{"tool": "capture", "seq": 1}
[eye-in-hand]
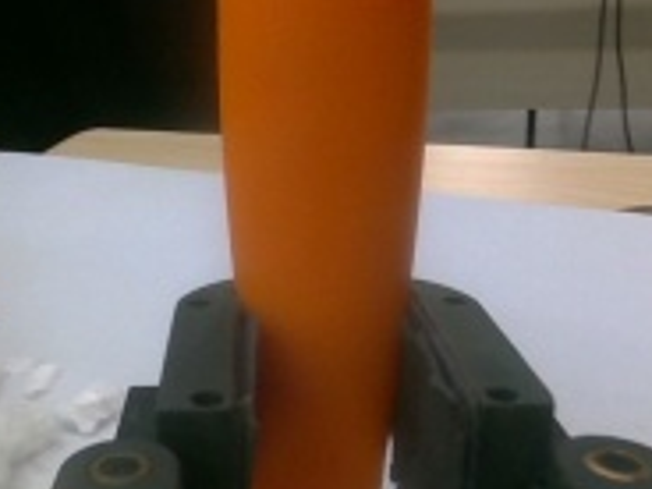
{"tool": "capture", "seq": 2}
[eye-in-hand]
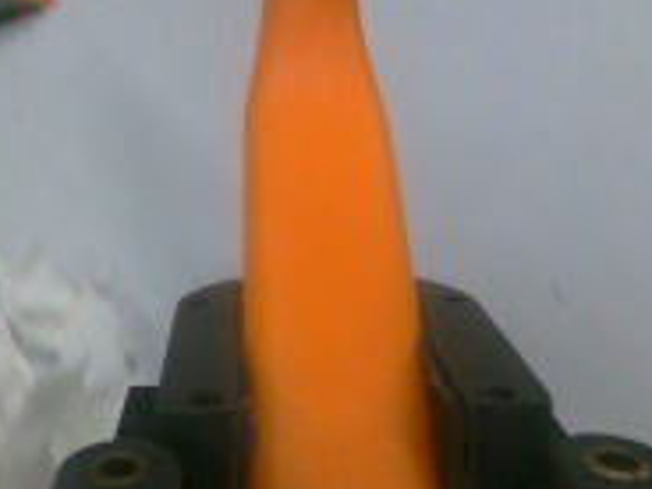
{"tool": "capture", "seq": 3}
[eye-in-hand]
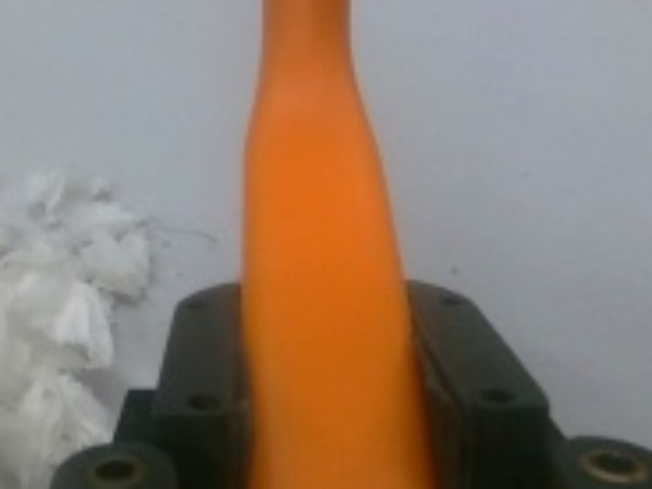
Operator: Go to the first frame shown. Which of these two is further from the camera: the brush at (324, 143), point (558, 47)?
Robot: Point (558, 47).
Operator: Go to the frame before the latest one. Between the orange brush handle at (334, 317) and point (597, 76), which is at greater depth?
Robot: Point (597, 76).
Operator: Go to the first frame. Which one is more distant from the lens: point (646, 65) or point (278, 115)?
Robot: Point (646, 65).
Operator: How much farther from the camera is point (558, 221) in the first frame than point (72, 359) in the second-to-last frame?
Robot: 214 mm.
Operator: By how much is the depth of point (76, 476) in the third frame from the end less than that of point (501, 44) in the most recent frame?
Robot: 246 mm.
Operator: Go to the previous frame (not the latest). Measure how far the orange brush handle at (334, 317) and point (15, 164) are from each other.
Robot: Approximately 165 mm.
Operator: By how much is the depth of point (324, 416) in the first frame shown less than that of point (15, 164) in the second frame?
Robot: 130 mm.
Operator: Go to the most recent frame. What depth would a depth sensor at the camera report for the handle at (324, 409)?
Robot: Approximately 83 mm.
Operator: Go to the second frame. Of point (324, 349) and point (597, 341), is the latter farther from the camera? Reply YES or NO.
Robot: YES.
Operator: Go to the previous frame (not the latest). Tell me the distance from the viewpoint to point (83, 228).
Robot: Approximately 208 mm.
